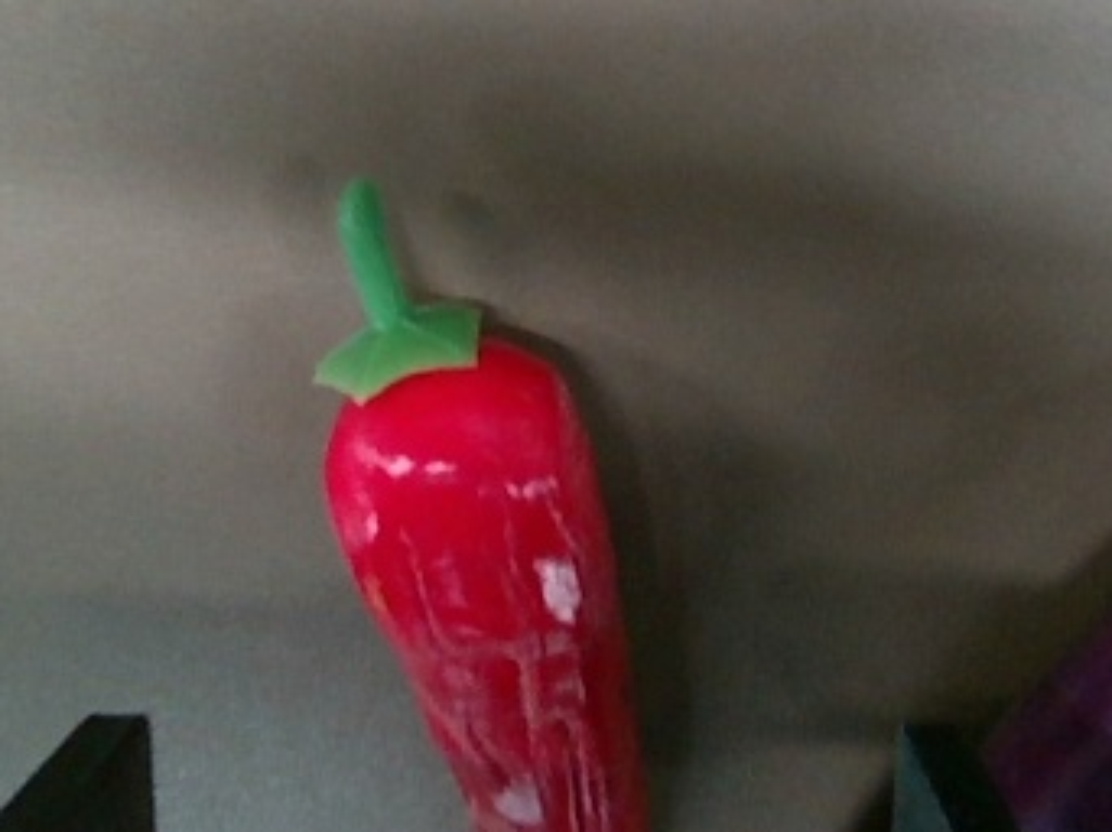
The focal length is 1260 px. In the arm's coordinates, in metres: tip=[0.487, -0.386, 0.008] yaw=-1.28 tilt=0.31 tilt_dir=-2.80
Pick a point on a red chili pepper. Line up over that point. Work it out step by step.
Red chili pepper: at (499, 680)
Spot straight below the gripper: (529, 747)
Offset right in the picture ≈ -0.003 m
Offset up in the picture ≈ 0.020 m
Picture right, in the arm's axes = (cos(yaw), sin(yaw)) = (cos(-1.28), sin(-1.28)) = (0.287, -0.958)
Picture up, in the arm's axes = (-sin(yaw), cos(yaw)) = (0.958, 0.287)
Move = offset right · picture right + offset up · picture up = -0.003 · (0.287, -0.958) + 0.020 · (0.958, 0.287) = (0.018, 0.009) m
Target = tip + move = (0.487, -0.386) + (0.018, 0.009) = (0.505, -0.377) m
Length of the move = √(0.018² + 0.009²) = 0.02012 m
Lined up before moving (within 0.02 m)? 0.02012 ≥ 0.02, so no
